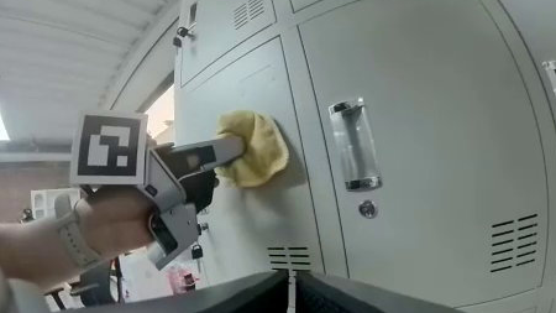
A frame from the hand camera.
Edge to edge, how wide is the handle at <351, 129>?
Answer:
43 millimeters
Guess how far the handle at <351, 129> is from the lens.
Answer:
211 millimeters
depth of the yellow cloth
Answer:
242 millimeters
